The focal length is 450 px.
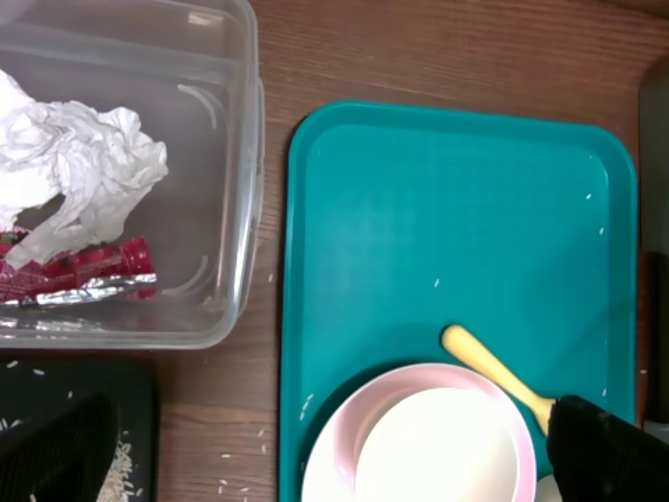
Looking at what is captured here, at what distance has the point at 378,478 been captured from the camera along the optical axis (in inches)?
13.29

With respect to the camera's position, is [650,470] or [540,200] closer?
[650,470]

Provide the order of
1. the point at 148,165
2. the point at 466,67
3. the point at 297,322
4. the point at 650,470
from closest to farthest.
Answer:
the point at 650,470 → the point at 148,165 → the point at 297,322 → the point at 466,67

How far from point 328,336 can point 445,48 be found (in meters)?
0.251

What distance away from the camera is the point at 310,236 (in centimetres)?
34.0

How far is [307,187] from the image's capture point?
0.340 metres

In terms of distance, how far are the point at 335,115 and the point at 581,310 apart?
0.271 m

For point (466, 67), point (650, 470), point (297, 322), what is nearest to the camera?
point (650, 470)

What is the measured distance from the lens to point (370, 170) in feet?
1.156

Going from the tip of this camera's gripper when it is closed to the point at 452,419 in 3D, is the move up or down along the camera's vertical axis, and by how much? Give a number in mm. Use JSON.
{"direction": "down", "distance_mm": 94}

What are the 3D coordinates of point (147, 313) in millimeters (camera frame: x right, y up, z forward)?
(-126, -42, 303)

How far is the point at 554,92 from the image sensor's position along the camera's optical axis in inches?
15.53

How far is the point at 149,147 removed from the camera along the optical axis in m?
0.292

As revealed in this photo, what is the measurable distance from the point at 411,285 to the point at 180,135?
0.205 meters

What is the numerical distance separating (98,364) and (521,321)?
12.86 inches

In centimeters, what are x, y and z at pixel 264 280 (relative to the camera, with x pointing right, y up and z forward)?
(-5.2, -2.2, 33.4)

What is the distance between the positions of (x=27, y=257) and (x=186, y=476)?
0.182 metres

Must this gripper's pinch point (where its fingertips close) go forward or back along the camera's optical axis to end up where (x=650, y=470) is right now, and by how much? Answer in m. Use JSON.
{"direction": "back", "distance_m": 0.029}

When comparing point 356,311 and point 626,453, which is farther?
point 356,311

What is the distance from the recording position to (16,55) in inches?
11.70

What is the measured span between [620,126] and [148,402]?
0.459m

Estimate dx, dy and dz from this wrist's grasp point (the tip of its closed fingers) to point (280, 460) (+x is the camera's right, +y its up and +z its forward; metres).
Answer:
(-0.038, -0.118, 0.231)

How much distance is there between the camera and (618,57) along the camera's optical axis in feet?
1.352

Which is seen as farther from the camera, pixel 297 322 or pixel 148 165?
pixel 297 322

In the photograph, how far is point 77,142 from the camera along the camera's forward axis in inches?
10.79

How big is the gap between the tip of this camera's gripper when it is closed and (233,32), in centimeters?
20.8

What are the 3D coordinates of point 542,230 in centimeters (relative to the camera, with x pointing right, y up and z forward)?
(17.8, 1.7, 38.6)
